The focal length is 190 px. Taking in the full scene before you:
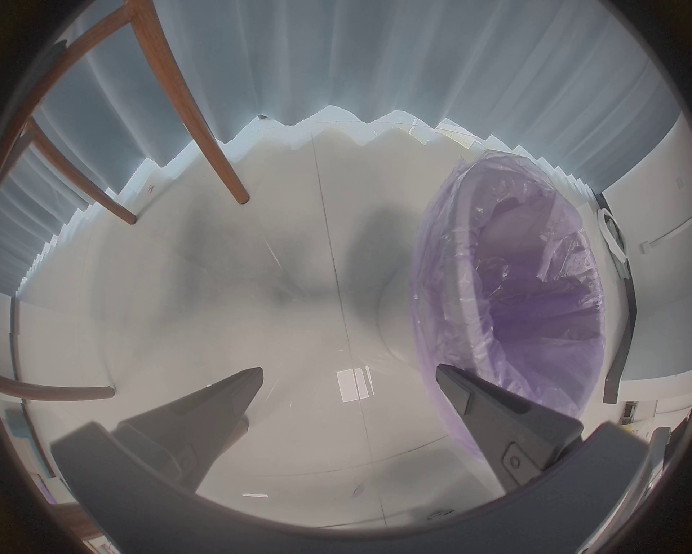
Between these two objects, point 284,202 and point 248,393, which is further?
point 284,202

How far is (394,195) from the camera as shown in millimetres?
387

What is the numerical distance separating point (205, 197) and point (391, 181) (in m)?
0.428

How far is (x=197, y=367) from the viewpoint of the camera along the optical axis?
0.842 ft

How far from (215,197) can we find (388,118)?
0.545 meters

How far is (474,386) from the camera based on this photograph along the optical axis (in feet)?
0.197

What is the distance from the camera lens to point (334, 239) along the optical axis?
0.344 m

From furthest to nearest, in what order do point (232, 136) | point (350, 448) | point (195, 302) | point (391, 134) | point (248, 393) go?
point (391, 134), point (232, 136), point (195, 302), point (350, 448), point (248, 393)

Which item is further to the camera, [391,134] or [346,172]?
[391,134]

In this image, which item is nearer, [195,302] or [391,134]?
[195,302]

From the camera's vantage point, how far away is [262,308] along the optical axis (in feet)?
0.978

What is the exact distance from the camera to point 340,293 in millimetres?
319

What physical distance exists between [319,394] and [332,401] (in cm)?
2.5

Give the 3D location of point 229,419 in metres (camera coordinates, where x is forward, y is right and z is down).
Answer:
(0.060, -0.050, 0.061)

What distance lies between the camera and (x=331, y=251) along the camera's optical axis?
337 mm

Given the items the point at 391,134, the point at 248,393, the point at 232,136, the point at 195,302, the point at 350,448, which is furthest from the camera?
the point at 391,134

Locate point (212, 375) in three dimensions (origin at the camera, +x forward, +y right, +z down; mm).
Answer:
(257, -230, 169)

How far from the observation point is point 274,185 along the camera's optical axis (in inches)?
14.38

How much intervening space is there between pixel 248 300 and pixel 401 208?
0.351 meters

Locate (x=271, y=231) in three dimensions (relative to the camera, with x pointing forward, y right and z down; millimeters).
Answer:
(336, -140, -87)

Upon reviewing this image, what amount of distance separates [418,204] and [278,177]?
1.045 ft

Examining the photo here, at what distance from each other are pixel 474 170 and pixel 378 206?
28.0 centimetres

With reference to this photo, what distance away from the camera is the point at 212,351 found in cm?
26.8
